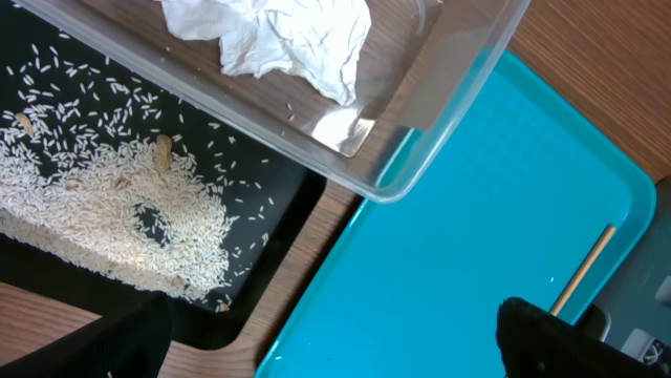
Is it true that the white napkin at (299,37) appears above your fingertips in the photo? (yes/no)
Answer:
yes
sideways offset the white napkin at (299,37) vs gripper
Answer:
left: 2.8 centimetres
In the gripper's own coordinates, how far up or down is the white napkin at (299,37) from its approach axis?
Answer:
up: 6.3 centimetres
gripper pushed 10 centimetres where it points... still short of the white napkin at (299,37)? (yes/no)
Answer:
yes
